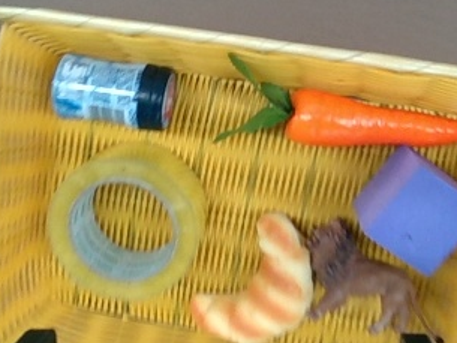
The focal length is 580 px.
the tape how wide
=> 5 inches
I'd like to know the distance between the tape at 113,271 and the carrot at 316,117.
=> 8 inches
